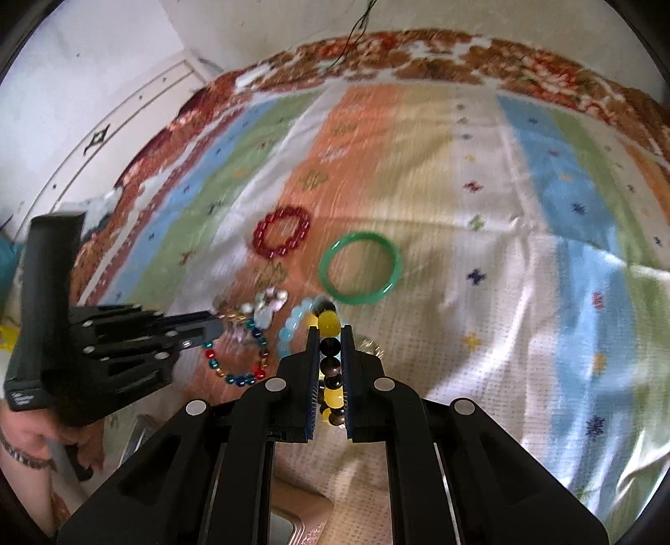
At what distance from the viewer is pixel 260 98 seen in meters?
0.58

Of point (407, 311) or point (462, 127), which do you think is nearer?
point (407, 311)

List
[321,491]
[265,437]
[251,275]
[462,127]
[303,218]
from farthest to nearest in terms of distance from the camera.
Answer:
[462,127] → [303,218] → [251,275] → [321,491] → [265,437]

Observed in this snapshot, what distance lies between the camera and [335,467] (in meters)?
0.14

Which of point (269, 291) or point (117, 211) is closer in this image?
point (269, 291)

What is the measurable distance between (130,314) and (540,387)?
0.32 metres

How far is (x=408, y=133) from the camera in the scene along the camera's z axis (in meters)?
0.32

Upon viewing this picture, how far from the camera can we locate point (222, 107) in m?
0.64

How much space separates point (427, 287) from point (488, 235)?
0.08 metres

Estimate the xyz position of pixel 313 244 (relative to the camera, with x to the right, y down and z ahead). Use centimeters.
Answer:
(-2.1, -3.0, 25.8)

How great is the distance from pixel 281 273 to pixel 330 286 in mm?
56

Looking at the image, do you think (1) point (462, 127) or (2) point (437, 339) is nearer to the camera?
(2) point (437, 339)

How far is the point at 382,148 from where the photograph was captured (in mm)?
316

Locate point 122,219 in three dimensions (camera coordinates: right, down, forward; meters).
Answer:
(-0.511, -0.135, 0.457)

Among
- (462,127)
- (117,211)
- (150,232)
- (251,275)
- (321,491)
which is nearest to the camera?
(321,491)

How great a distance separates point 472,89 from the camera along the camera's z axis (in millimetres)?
378

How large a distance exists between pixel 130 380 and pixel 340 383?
10.7cm

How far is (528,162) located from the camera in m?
0.24

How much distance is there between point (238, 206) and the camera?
12.72 inches

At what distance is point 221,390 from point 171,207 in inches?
13.88

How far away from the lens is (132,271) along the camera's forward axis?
1.070ft

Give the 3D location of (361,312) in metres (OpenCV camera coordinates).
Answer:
(0.022, 0.031, 0.207)

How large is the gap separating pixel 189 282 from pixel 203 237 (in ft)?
0.23
